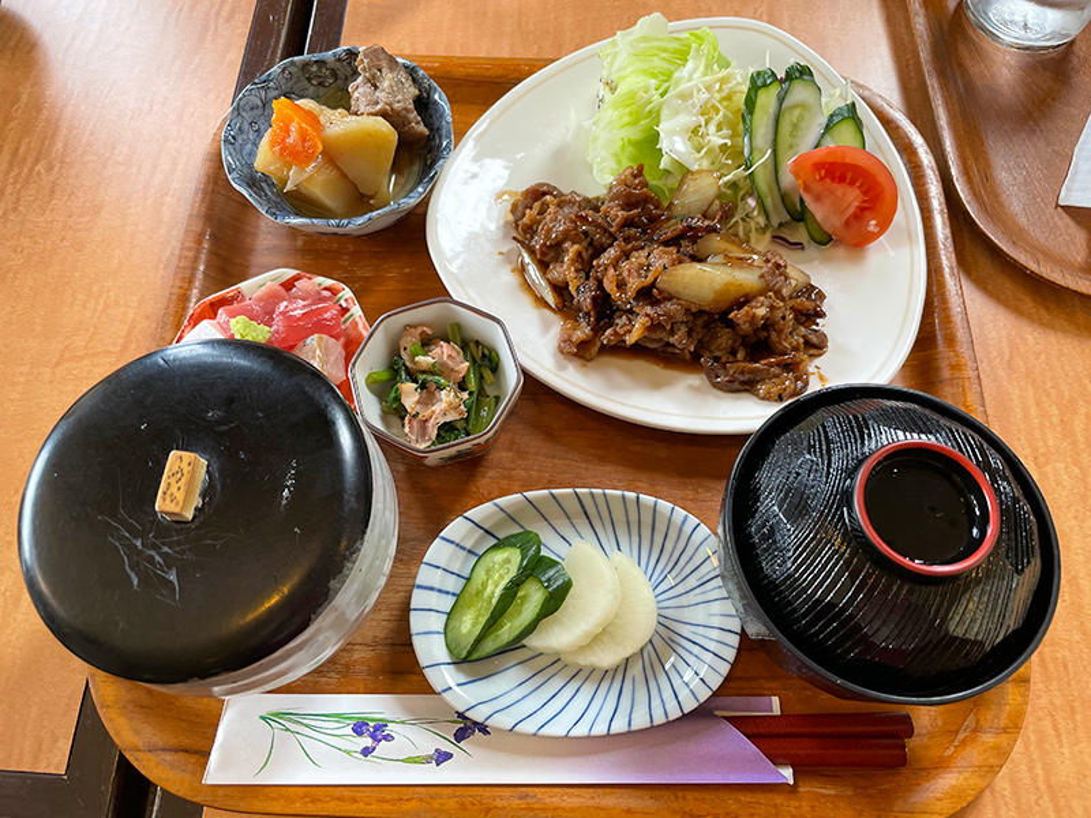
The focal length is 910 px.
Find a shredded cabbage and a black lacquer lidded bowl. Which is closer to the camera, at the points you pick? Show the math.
Shredded cabbage: at (673, 115), depth ≈ 40.8 cm
Black lacquer lidded bowl: at (240, 532), depth ≈ 25.5 cm
Compare the depths: 25.5 < 40.8
Answer: black lacquer lidded bowl
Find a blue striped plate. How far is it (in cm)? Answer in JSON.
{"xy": [551, 679], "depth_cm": 30.5}
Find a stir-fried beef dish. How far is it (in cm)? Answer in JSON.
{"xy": [634, 300], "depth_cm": 36.6}
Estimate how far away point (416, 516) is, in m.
0.34
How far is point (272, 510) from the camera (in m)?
0.26
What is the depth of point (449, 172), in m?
0.40
